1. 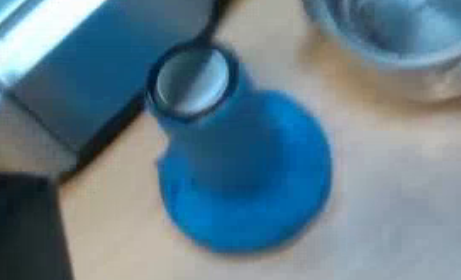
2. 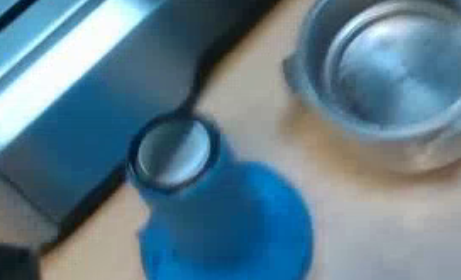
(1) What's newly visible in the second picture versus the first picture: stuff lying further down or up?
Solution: Up
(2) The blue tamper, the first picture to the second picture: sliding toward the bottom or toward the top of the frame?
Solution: Toward the bottom
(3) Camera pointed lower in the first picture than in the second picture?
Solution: Yes
